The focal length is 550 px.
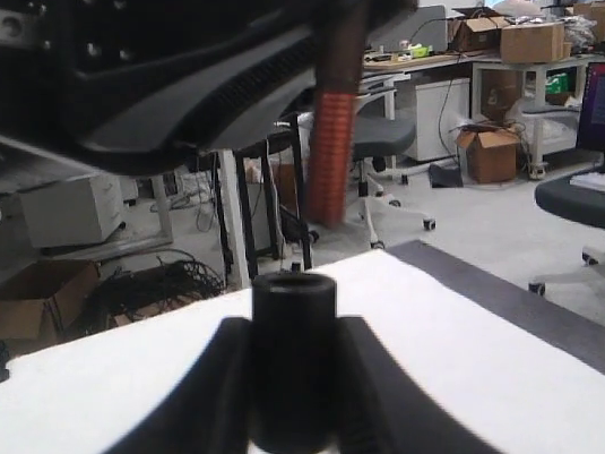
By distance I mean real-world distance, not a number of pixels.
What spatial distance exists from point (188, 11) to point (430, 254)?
726mm

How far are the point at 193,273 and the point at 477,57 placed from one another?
2.257 m

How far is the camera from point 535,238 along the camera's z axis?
248.2 centimetres

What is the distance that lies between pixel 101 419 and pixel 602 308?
5.981 ft

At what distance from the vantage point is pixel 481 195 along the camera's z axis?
120.77 inches

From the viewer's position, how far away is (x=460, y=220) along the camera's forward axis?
2.769m

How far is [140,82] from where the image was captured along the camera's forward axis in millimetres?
122

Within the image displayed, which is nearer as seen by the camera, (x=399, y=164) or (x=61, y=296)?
(x=61, y=296)

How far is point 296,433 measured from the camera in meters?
0.108

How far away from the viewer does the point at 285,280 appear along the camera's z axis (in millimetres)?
112

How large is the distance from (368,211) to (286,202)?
16.29 inches

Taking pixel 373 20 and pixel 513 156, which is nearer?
pixel 373 20

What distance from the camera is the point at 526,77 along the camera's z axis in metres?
3.301

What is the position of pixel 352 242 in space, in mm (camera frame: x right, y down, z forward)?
(236, 75, 2640)

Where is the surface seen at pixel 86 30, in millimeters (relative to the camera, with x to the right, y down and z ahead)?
(-49, -45, 125)

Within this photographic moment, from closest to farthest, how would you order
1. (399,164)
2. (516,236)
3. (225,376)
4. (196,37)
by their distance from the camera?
1. (225,376)
2. (196,37)
3. (516,236)
4. (399,164)

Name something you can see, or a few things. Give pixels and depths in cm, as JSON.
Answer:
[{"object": "black sleeve", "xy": [293, 360], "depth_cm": 10.7}]

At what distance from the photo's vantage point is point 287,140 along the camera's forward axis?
227.3 centimetres
